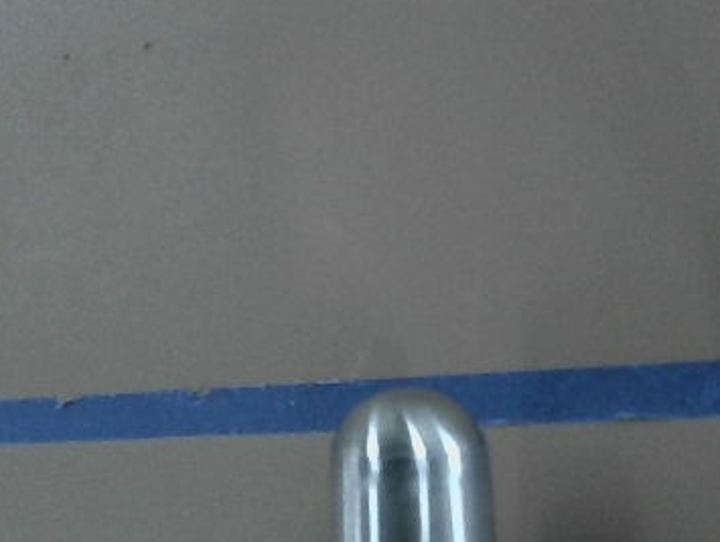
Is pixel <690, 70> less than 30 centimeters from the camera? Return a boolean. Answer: true
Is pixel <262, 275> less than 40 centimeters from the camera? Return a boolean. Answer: true
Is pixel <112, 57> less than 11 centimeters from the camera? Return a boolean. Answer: false
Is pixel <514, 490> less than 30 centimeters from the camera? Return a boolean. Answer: true
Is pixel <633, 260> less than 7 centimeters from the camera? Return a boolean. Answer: false
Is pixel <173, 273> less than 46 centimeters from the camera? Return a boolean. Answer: true
